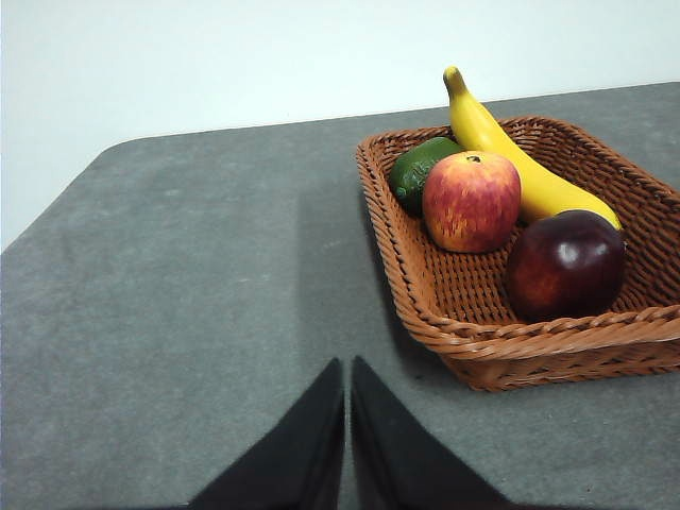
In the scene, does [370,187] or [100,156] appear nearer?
[370,187]

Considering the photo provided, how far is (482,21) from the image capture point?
0.66 metres

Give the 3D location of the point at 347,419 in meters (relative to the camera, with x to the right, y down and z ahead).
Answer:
(0.000, 0.087, 0.256)

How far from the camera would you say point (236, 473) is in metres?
0.07

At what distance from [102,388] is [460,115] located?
33.6cm

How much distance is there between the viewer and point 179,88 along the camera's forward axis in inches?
26.23

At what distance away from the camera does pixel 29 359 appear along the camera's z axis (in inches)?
12.39

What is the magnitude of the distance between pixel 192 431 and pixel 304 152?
412 millimetres

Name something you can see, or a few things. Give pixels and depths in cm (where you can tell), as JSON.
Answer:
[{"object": "plum", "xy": [564, 265], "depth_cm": 25.8}, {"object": "yellow banana", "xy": [509, 155]}, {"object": "green fruit", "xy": [417, 170], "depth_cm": 38.6}, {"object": "brown wicker basket", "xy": [500, 356], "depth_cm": 21.1}, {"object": "red-orange apple", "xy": [471, 200], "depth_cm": 32.3}]

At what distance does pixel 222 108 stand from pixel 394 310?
1.587 ft

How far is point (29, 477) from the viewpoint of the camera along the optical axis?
240 millimetres

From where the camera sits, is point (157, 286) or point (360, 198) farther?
point (360, 198)

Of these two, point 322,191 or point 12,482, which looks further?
point 322,191

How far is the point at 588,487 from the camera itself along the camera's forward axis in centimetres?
21.6

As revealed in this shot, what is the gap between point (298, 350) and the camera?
0.30 m

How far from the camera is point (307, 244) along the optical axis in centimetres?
41.1

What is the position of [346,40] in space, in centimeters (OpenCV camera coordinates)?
(-0.2, -29.1, 65.6)

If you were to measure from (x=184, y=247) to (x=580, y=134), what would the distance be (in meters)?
0.35
